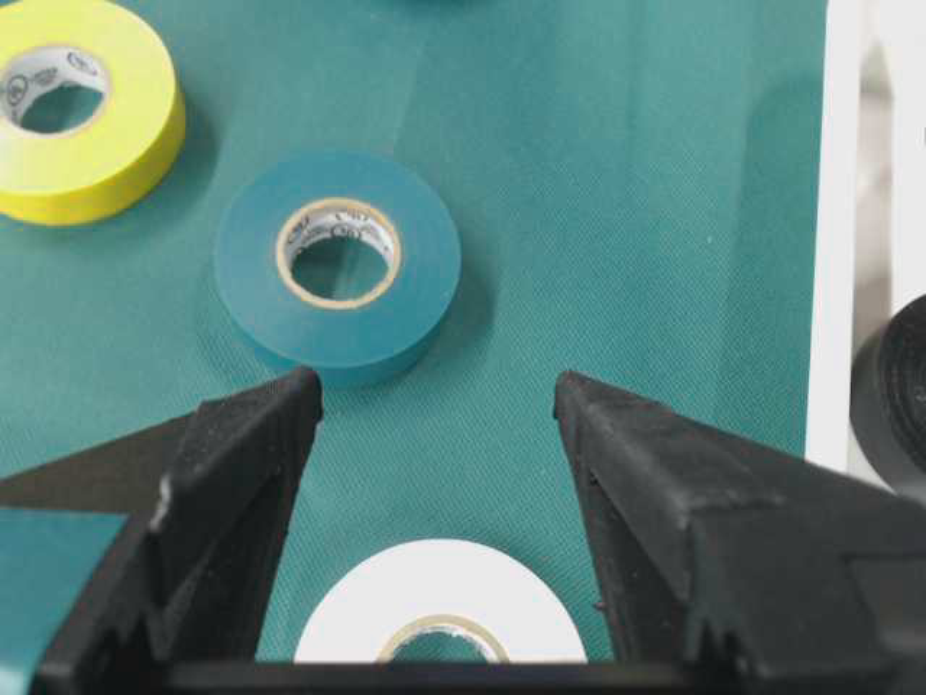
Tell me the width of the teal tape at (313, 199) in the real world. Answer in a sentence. That'd be about 2.8 inches.
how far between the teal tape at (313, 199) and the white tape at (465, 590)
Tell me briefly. Around 4.8 inches, point to point.
